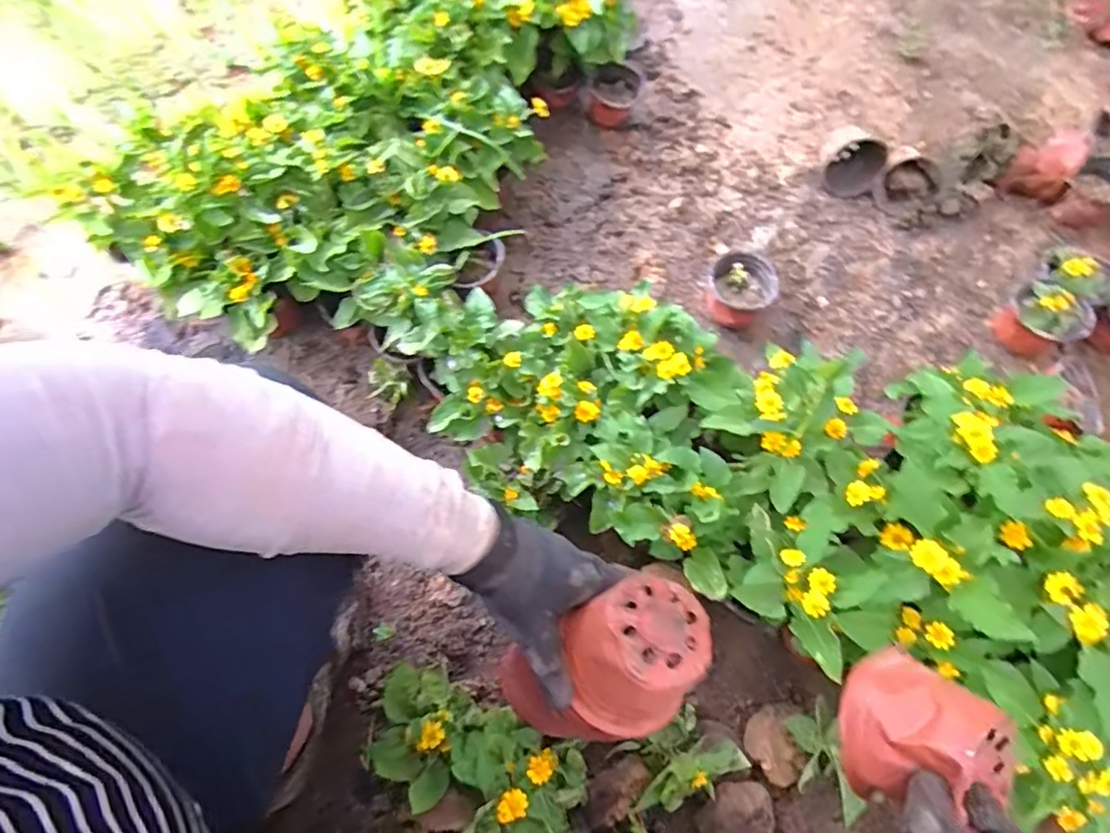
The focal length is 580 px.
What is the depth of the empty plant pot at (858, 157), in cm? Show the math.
Opposite edges: (852, 125), (852, 198)
Real size ≈ 12.0 cm
Size in pixels = 198 - 125 = 73 px
Distance from the camera = focal length * real size / size in pixels = 580 * 12.0 / 73 = 95.3 cm
